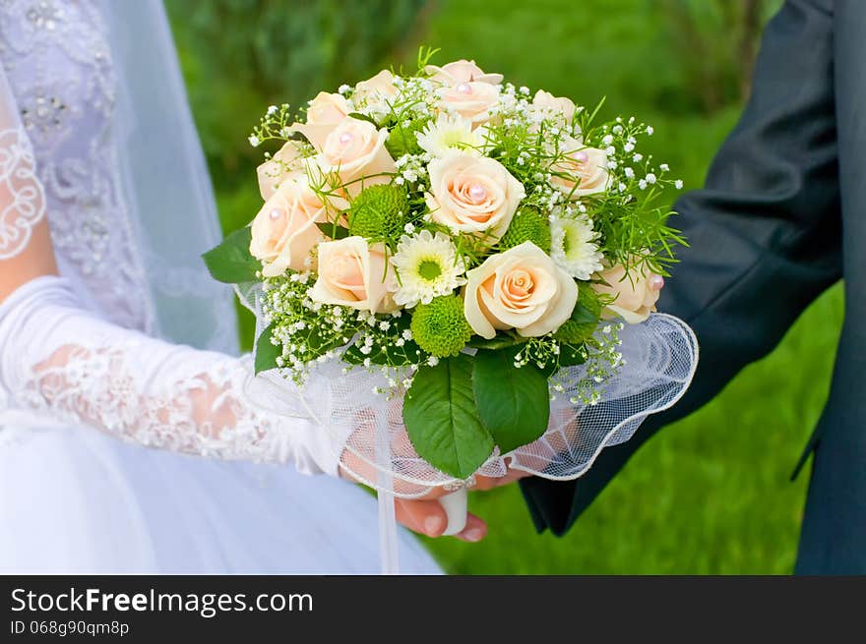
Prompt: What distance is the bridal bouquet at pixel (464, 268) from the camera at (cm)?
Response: 83.5cm

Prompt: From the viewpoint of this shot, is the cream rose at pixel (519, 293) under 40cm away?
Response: No

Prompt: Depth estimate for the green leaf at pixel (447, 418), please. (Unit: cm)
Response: 85.9cm

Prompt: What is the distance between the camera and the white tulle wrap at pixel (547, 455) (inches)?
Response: 37.8in

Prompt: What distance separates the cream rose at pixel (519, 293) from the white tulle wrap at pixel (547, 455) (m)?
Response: 0.166m

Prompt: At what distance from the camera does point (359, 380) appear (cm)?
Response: 88.8cm

